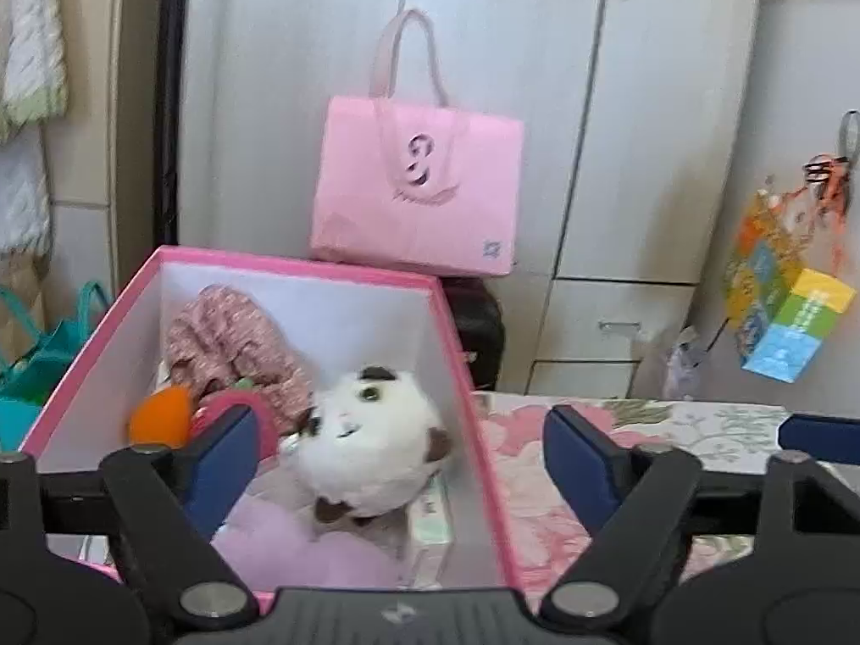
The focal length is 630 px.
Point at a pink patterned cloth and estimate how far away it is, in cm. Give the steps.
Position in the image: (236, 348)
Edges: (168, 325), (308, 379)
Apparent size = √((308 − 168)² + (379 − 325)²) = 150 px
True size ≈ 10.4 cm
Depth = focal length × true size / apparent size = 630 × 10.4 / 150 = 43.7 cm
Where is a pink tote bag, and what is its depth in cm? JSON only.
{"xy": [418, 191], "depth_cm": 96.7}
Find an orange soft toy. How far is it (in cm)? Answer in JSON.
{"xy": [160, 412], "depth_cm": 36.4}
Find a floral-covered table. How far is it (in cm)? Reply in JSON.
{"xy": [685, 425], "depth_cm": 50.4}
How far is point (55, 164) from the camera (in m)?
1.103
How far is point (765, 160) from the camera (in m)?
1.040
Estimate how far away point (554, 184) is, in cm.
111.2
